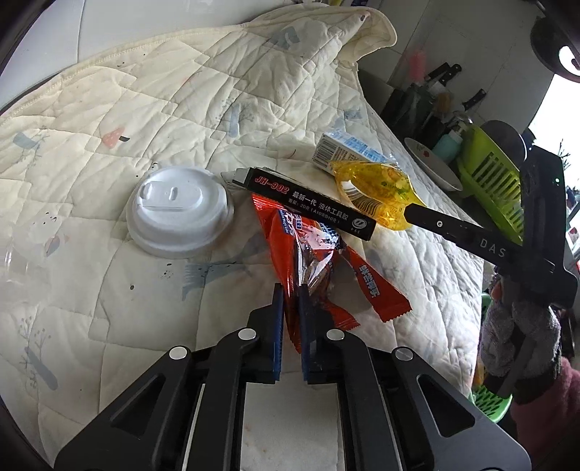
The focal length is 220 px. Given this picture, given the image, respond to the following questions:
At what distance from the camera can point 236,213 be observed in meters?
0.19

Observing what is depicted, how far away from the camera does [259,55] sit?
0.23 metres

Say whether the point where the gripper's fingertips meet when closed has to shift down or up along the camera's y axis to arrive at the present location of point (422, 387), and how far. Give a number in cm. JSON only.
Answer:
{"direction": "down", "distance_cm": 1.7}

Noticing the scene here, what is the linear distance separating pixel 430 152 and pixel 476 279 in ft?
1.30

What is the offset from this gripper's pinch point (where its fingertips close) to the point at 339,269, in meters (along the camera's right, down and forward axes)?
(0.038, -0.006, 0.047)

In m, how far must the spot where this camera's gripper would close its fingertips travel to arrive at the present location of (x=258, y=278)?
0.04

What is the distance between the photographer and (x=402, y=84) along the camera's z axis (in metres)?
0.49

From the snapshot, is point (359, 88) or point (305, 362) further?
point (359, 88)

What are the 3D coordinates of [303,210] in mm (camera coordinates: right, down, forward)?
(9, -19, 175)

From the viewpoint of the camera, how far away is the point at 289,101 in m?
0.27

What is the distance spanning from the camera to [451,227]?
0.456 feet

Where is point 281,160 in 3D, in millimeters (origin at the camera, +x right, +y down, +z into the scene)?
(-12, -88, 256)

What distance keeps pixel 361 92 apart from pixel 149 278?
0.46 meters

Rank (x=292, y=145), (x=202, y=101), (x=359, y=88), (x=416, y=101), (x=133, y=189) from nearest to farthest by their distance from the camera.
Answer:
(x=133, y=189)
(x=202, y=101)
(x=292, y=145)
(x=359, y=88)
(x=416, y=101)

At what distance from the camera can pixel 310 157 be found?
0.28 metres

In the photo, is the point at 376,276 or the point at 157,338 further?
the point at 376,276

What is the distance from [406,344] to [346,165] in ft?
0.58

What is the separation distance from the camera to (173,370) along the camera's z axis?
56 millimetres

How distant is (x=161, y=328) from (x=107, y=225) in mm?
98

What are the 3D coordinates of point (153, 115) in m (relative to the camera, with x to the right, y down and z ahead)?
(-0.159, -0.137, 0.194)

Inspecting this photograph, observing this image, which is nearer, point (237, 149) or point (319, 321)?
point (319, 321)

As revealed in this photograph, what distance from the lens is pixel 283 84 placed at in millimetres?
245

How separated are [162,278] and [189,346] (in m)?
0.05

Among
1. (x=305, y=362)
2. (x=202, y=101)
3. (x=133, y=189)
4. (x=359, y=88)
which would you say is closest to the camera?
(x=305, y=362)

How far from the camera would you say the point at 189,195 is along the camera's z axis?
16.1 cm

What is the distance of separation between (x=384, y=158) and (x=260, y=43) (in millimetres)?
238

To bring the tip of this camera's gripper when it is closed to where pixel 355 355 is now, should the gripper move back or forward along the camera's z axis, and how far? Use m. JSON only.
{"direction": "back", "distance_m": 0.065}
